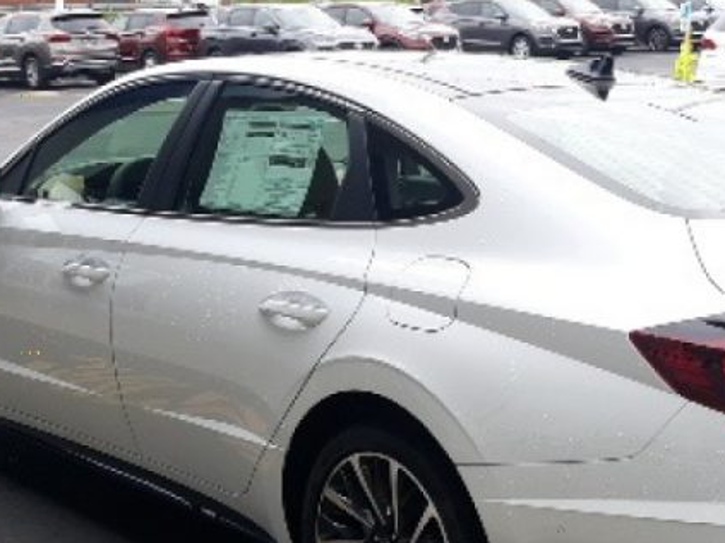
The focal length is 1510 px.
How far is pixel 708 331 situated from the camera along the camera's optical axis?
125 inches

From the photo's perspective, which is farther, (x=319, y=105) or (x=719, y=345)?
(x=319, y=105)

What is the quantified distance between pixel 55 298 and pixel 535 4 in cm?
3323

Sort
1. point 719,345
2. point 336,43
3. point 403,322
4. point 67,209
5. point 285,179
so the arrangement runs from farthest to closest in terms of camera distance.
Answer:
1. point 336,43
2. point 67,209
3. point 285,179
4. point 403,322
5. point 719,345

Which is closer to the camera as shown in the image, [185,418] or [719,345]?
[719,345]

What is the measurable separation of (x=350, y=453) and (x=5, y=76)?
31458 millimetres

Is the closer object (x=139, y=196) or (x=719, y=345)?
(x=719, y=345)

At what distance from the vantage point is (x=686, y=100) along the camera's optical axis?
4686 millimetres

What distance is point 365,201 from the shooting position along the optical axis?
4.15 meters

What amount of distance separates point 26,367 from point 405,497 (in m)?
2.02

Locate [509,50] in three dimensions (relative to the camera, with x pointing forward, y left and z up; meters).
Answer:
(35.83, -3.49, 5.22)

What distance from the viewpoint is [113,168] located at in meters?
5.19

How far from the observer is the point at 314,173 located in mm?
4366

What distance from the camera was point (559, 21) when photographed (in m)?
36.3

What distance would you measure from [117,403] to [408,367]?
1.47 metres

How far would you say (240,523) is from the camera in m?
4.44

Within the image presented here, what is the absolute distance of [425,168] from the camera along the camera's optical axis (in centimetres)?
404

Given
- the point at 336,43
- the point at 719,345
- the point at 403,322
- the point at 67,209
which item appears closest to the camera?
the point at 719,345

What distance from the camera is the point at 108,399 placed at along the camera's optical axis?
4.90 metres

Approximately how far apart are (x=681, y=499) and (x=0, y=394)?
3134 millimetres

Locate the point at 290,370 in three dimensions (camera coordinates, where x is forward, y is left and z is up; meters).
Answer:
(4.10, 0.19, -0.27)

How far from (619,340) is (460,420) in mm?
472

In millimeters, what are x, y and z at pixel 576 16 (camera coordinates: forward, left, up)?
(38125, -5407, 6432)
